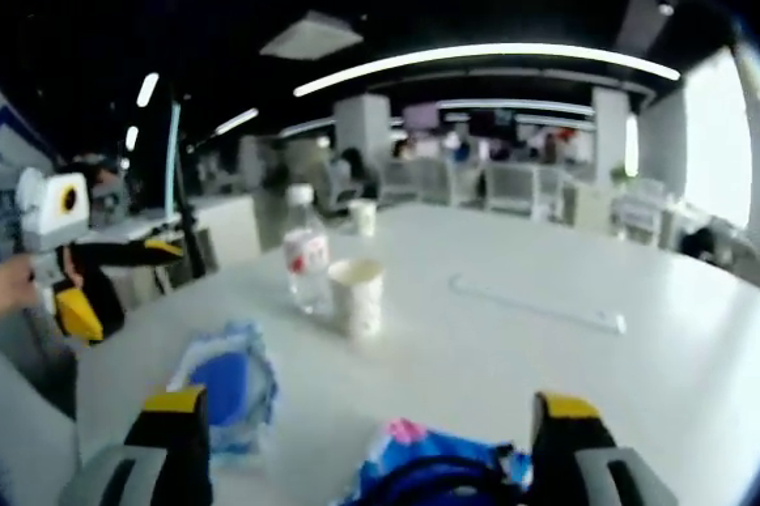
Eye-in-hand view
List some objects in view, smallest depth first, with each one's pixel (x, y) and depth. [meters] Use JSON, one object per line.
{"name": "blue floral packet", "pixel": [242, 434], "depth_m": 0.196}
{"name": "white paper cup", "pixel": [344, 307], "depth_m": 0.316}
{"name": "clear plastic bottle", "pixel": [305, 243], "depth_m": 0.351}
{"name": "white paper cup", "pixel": [362, 213], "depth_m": 0.700}
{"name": "white office chair", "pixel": [514, 187], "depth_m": 1.918}
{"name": "white office chair", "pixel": [438, 177], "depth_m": 2.355}
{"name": "white office chair", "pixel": [398, 179], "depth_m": 2.676}

